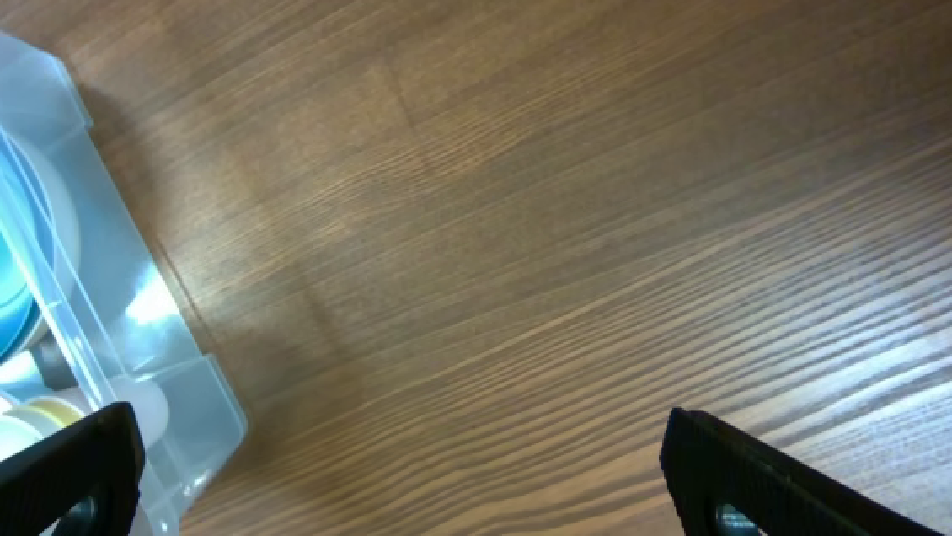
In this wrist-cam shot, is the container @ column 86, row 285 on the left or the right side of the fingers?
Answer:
Looks like left.
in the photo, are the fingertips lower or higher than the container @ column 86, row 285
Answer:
The fingertips are lower in the photo.
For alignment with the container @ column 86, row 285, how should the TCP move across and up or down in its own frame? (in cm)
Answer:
You'd move 20 cm left and 10 cm down.
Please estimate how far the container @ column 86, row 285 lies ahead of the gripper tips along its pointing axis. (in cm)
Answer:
Still 21 cm.
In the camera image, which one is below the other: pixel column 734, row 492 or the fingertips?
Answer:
Pixel column 734, row 492 appears below the fingertips in the camera image.
